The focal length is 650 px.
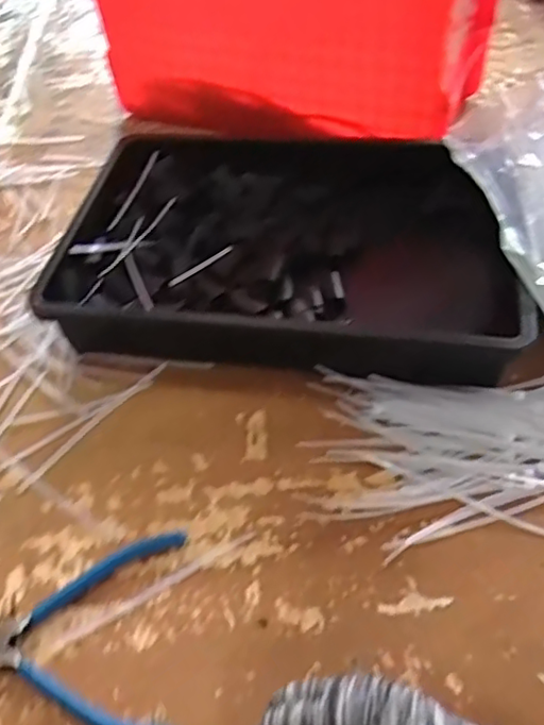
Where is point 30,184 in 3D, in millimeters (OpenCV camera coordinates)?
(-263, -194, 703)

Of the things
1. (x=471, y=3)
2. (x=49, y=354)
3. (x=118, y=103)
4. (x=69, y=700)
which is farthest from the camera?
(x=118, y=103)

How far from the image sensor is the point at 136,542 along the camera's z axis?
0.428 m

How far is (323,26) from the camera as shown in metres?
0.615

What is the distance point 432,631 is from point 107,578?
203 mm

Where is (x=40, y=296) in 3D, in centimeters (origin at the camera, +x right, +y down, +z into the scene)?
(-17.9, -5.1, 49.8)

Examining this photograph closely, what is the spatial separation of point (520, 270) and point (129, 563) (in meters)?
0.331

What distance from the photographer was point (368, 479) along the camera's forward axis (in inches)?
17.49

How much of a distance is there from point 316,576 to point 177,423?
0.155 m

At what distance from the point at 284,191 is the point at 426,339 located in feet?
0.809

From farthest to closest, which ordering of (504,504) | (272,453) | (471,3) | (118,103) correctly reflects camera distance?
(118,103)
(471,3)
(272,453)
(504,504)

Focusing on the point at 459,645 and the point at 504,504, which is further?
the point at 504,504

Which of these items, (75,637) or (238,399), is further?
(238,399)

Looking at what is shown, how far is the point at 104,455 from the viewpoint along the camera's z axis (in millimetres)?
471

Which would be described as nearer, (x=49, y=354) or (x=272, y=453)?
(x=272, y=453)

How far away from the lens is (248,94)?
0.701m

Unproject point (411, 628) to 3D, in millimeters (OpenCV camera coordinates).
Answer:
(82, 156, 380)

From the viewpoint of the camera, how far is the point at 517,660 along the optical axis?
0.367m

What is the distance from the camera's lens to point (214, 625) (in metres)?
0.390

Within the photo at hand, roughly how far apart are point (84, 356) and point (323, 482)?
0.225m

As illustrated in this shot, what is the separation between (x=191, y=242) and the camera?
56.1 centimetres

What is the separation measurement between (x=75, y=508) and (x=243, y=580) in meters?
0.131

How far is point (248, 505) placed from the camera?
0.439 m
